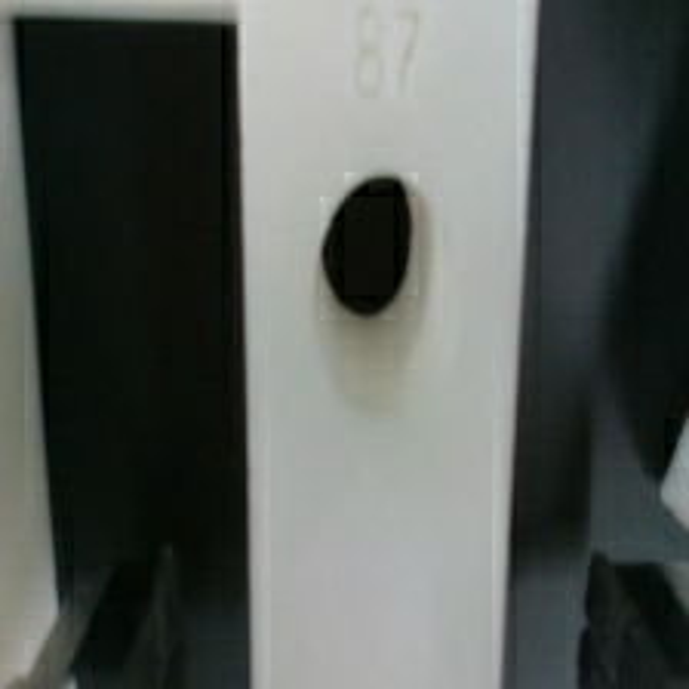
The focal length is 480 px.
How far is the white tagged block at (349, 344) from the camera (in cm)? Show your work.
Physical size ≈ 3.0 cm
Opposite edges: (247, 344), (515, 344)
Size in the image = 515 − 247 = 268 px
Distance = focal length × physical size ÷ size in the image = 480 × 3.0 ÷ 268 = 5.4 cm
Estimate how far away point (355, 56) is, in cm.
5.0
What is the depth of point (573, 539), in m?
0.09
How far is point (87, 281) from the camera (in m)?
0.08
